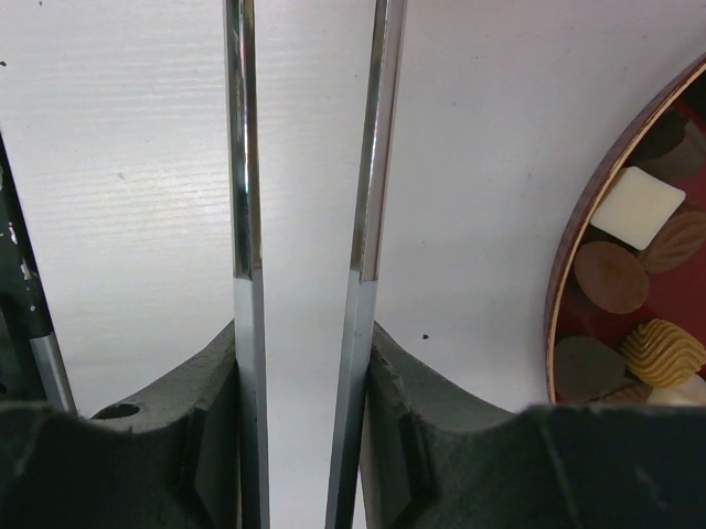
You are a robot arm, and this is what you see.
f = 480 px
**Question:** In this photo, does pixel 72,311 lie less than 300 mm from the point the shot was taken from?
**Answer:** yes

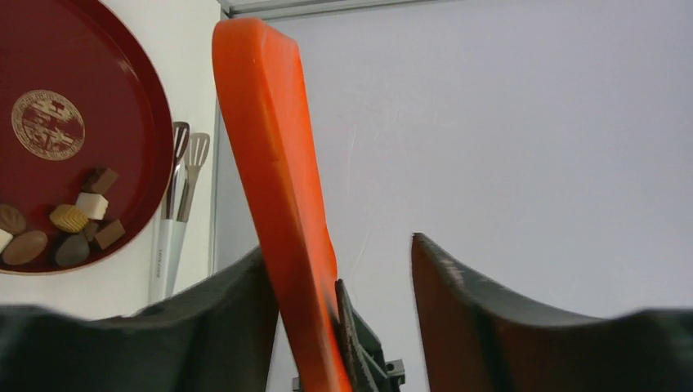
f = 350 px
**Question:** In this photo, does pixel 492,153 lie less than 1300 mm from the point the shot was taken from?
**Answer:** yes

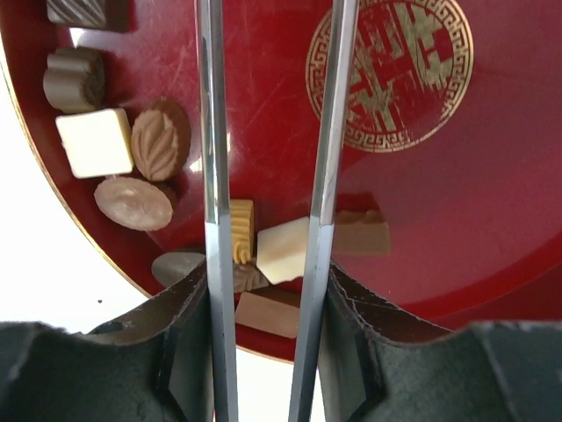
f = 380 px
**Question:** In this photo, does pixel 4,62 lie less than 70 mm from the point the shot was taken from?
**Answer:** no

